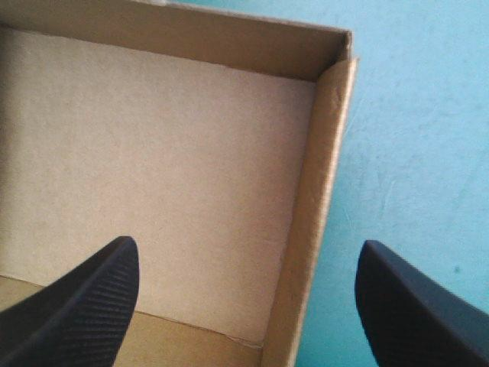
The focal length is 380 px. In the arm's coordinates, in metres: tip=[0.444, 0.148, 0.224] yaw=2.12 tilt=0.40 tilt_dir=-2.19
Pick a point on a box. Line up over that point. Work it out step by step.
Box: pixel (176, 126)
Spot straight below the gripper: (277, 215)
Gap right in the image ~ -0.071 m
Gap up in the image ~ 0.060 m
Image right, in the arm's axes = (cos(yaw), sin(yaw)) = (cos(2.12), sin(2.12)) = (-0.522, 0.853)
Image up, in the arm's axes = (-sin(yaw), cos(yaw)) = (-0.853, -0.522)
Move = gap right * image right + gap up * image up = -0.071 * (-0.522, 0.853) + 0.060 * (-0.853, -0.522) = (-0.014, -0.092) m
Target = tip + move = (0.444, 0.148) + (-0.014, -0.092) = (0.430, 0.056) m
Distance to move = sqrt((-0.014)**2 + (-0.092)**2) = 0.093 m
Lined up to begin with (within 0.02 m)? 0.093 >= 0.02, so no
